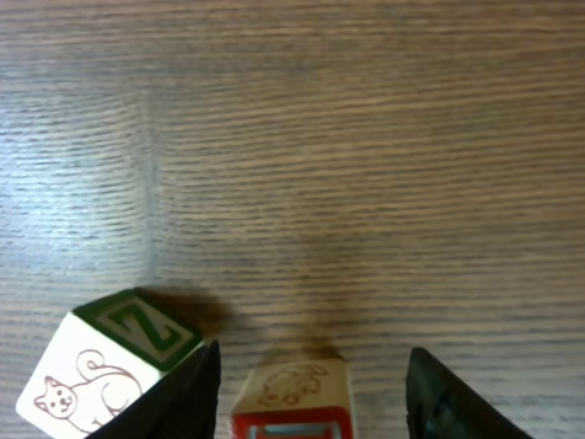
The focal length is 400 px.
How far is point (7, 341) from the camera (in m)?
0.13
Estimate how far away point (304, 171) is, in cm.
12.3
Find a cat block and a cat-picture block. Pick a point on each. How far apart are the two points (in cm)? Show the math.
Cat block: pixel (294, 403), depth ~ 9.8 cm
Cat-picture block: pixel (118, 343), depth ~ 9.8 cm
Offset across the image ~ 4.6 cm
Depth offset = 9.8 - 9.8 = 0.0 cm
Distance = sqrt(offset across the image**2 + depth offset**2) = sqrt(4.6**2 + 0.0**2) = 4.6 cm
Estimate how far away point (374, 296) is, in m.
0.12
